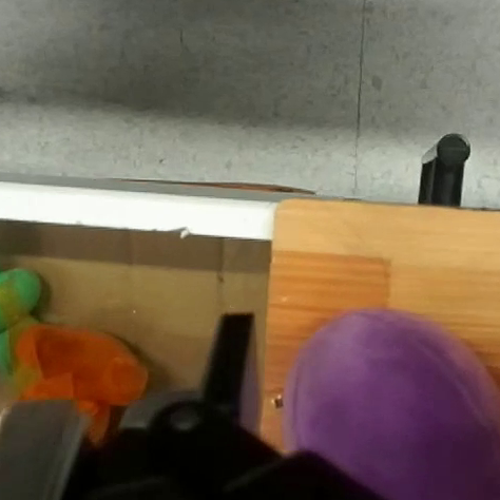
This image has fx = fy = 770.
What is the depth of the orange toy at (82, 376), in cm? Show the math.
Actual size: about 5.4 cm
Opposite edges: (13, 338), (131, 403)
Size in the image = sqrt((131 - 13)^2 + (403 - 338)^2) = 135 px
Distance = focal length * actual size / size in the image = 770 * 5.4 / 135 = 30.8 cm
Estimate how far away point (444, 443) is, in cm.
18.4
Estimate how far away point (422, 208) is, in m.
0.234
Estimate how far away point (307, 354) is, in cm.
21.0
